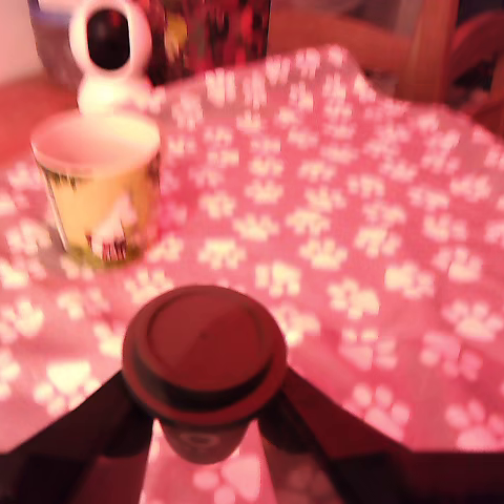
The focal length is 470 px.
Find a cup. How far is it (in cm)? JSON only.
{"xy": [100, 221], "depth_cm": 30.2}
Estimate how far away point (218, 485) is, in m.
0.22
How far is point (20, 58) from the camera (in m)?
0.61
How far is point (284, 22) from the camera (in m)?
0.75
